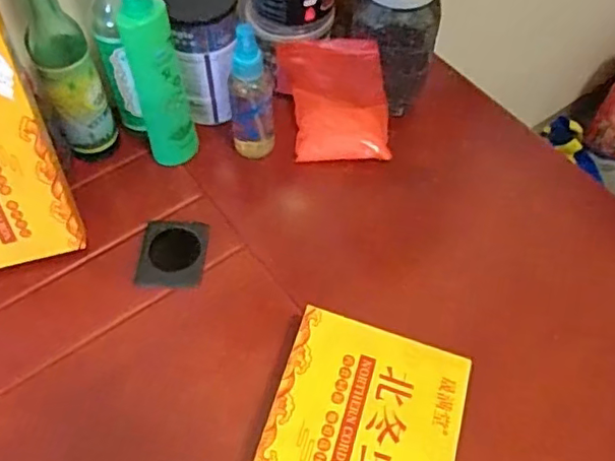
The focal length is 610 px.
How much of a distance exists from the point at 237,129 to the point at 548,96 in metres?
1.169

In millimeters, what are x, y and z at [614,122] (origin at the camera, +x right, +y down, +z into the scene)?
(669, -236, 1339)

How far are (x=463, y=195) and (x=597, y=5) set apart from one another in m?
1.035

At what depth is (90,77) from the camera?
531 mm

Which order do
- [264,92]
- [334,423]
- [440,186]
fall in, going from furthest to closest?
1. [440,186]
2. [264,92]
3. [334,423]

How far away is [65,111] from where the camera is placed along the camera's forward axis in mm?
538

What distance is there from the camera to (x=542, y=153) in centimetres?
61.6

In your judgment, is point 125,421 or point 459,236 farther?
point 459,236

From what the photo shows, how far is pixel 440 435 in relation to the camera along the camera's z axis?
1.430ft

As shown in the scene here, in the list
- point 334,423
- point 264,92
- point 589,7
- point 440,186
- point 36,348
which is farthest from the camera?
point 589,7

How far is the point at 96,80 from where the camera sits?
1.766 ft

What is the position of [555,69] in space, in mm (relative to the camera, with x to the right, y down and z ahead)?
(599, -389, 1484)

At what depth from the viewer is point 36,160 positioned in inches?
18.89

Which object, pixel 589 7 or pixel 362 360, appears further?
pixel 589 7

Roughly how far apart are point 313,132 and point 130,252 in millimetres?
209

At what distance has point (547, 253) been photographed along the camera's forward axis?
571mm

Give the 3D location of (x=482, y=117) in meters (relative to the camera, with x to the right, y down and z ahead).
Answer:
(0.183, -0.119, 0.643)

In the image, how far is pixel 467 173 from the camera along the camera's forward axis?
2.046ft

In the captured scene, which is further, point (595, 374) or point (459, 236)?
point (459, 236)

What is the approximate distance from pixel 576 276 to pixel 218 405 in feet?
1.095

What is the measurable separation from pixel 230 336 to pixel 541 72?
4.133ft

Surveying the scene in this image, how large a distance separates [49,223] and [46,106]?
105 millimetres

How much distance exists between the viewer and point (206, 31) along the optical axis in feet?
1.783
